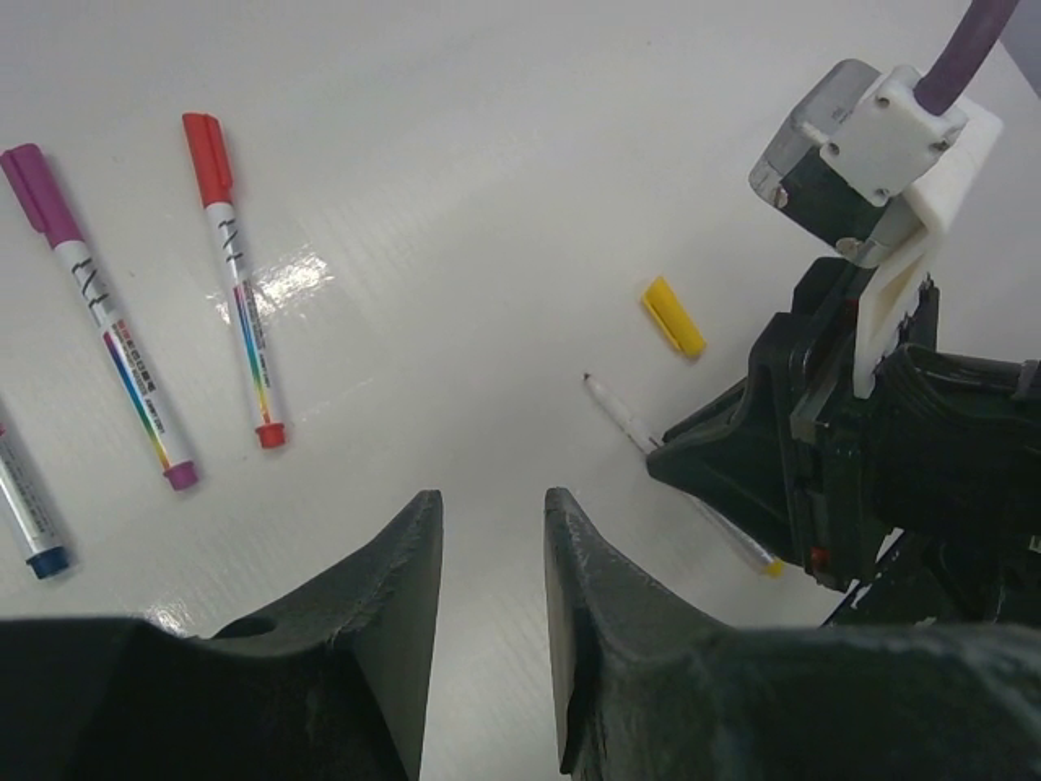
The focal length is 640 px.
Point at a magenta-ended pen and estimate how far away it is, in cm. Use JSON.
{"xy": [30, 178], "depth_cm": 22.8}
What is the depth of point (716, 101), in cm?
35.7
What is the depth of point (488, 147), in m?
0.303
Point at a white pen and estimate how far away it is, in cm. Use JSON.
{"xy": [609, 399], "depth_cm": 29.3}
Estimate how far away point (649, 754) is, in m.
0.056
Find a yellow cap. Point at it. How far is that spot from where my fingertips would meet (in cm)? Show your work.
Where the fingertips would meet: at (493, 502), depth ~ 14.8 cm
Yellow cap: at (659, 300), depth ~ 30.6 cm
Forward = object depth - fingertip depth = 30.6 - 14.8 = 15.8 cm
Right of the fingertips ~ 7.1 cm
Down from the fingertips ~ -7.1 cm
Total distance = sqrt(forward**2 + right**2 + down**2) = sqrt(15.8**2 + 7.1**2 + (-7.1)**2) = 18.7 cm
